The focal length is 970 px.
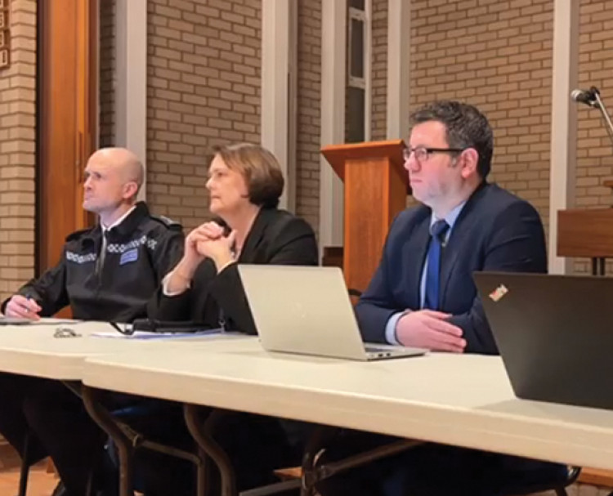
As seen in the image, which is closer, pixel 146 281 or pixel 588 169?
pixel 146 281

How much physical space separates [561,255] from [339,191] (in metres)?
2.28

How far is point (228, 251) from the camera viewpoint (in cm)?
253

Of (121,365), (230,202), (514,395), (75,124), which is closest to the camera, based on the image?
(514,395)

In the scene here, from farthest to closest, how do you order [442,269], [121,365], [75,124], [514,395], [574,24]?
[574,24]
[75,124]
[442,269]
[121,365]
[514,395]

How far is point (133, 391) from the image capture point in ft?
5.50

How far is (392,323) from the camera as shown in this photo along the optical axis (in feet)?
7.32

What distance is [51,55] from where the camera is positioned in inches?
200

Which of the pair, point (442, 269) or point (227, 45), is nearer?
point (442, 269)

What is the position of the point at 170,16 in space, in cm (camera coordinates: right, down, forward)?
(-87, -147, 618)

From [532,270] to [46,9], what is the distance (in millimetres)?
3616

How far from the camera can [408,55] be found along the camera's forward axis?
8.66 metres

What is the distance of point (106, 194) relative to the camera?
10.9ft

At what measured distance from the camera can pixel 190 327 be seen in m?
2.54

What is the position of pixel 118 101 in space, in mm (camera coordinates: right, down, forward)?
(-1128, -880, 5840)

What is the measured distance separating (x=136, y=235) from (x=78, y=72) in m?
2.18

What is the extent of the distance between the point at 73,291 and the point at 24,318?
35 centimetres

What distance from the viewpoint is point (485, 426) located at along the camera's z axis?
46.8 inches

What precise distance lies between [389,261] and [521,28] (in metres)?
6.06

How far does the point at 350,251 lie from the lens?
4.59 meters

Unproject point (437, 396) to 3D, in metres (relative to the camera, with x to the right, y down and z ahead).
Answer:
(0.18, 0.20, 1.32)

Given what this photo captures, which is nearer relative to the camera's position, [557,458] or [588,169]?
[557,458]

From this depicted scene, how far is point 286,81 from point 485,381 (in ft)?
18.2
